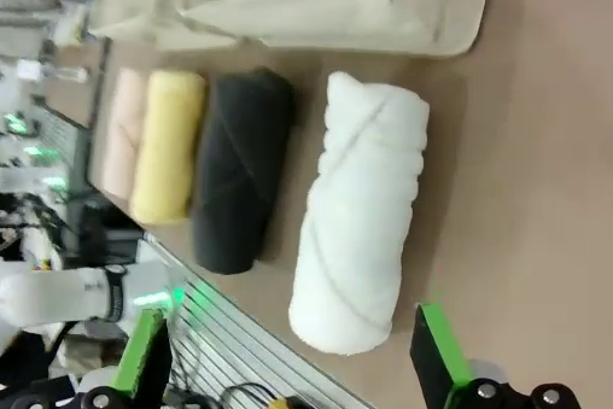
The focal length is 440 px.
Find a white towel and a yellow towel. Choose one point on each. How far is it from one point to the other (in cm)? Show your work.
White towel: at (362, 193), depth ~ 30.6 cm
Yellow towel: at (174, 91), depth ~ 55.3 cm
Offset across the image ~ 25.5 cm
Depth offset = 55.3 - 30.6 = 24.7 cm
Distance = sqrt(offset across the image**2 + depth offset**2) = sqrt(25.5**2 + 24.7**2) = 35.5 cm
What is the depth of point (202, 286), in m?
0.867
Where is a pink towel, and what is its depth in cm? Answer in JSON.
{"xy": [129, 97], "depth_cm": 65.2}
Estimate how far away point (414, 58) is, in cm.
35.2
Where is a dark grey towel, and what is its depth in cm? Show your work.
Location: (250, 117)
Edges: (220, 273), (257, 69)
Size in the image = sqrt((257 - 220)**2 + (273 - 69)**2) = 207 px
Physical size ~ 21.2 cm
Depth = focal length * physical size / size in the image = 440 * 21.2 / 207 = 45.1 cm
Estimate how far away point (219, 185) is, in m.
0.437
